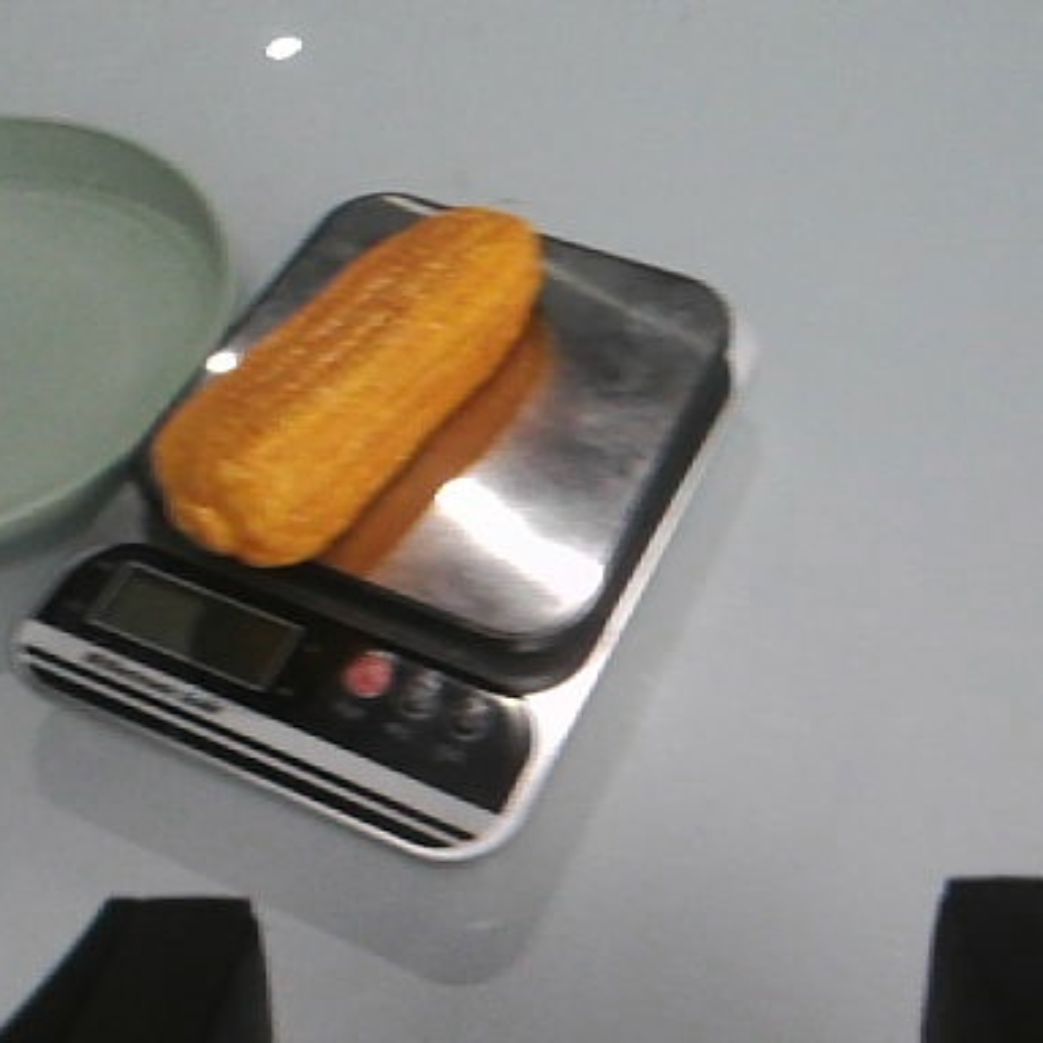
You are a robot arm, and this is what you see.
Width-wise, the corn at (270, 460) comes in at 0.04 m.
